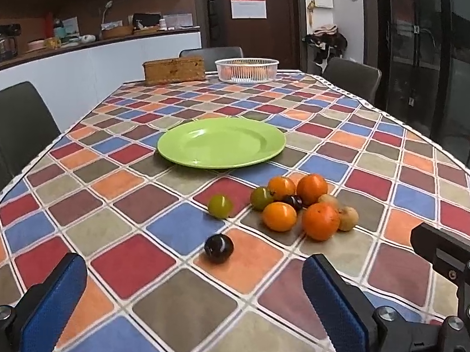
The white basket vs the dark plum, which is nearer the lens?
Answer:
The dark plum
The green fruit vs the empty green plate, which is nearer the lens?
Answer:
The green fruit
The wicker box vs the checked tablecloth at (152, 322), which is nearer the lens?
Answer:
The checked tablecloth
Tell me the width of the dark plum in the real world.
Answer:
About 1.2 inches
